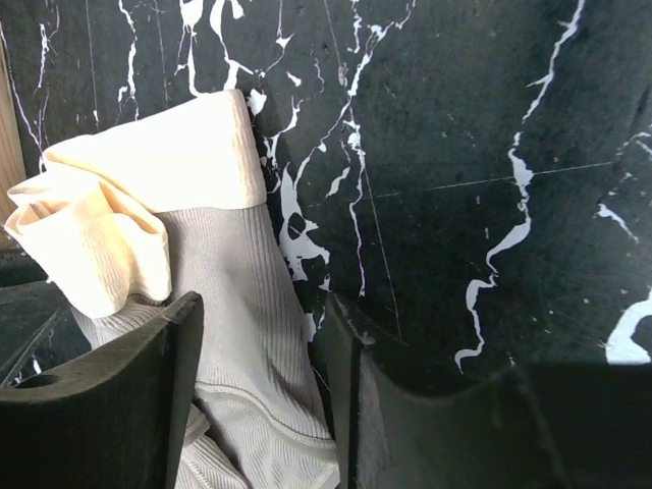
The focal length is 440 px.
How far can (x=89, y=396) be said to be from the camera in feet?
0.20

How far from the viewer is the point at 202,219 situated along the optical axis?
15.7 centimetres

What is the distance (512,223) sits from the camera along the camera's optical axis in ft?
0.39

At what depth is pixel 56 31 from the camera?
16.1cm

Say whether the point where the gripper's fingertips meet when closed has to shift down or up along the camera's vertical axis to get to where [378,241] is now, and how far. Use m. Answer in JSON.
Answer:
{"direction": "up", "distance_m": 0.020}

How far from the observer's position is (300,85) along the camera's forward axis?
12.7 cm

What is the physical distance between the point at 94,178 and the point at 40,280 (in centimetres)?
6.7

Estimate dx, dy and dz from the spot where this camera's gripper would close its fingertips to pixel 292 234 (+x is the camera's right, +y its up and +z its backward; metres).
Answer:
(0.010, 0.022, -0.002)

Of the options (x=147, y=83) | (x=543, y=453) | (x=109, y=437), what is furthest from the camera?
(x=147, y=83)

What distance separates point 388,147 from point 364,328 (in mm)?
50

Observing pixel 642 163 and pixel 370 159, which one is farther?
pixel 370 159

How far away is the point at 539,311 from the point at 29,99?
0.22 metres

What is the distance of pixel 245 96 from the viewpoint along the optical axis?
0.14 metres

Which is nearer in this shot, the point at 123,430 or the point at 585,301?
the point at 123,430

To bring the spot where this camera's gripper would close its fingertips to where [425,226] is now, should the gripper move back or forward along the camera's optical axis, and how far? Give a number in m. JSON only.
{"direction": "back", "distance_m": 0.019}

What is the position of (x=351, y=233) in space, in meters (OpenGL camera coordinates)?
(0.008, 0.003, -0.140)

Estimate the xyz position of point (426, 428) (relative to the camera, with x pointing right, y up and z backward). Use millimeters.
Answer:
(11, -21, -51)

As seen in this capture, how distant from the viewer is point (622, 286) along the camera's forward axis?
11.2 cm

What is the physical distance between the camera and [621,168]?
0.10 metres

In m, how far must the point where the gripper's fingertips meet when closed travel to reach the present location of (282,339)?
0.02

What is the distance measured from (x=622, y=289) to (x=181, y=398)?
0.372 ft

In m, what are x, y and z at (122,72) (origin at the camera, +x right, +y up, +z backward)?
(-0.075, 0.063, -0.155)

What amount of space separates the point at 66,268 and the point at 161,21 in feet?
0.31

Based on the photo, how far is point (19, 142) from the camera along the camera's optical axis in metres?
0.20

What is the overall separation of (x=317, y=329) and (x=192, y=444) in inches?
3.52

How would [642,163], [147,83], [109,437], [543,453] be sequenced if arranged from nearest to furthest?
[543,453]
[109,437]
[642,163]
[147,83]

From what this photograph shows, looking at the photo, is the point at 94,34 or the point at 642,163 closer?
the point at 642,163
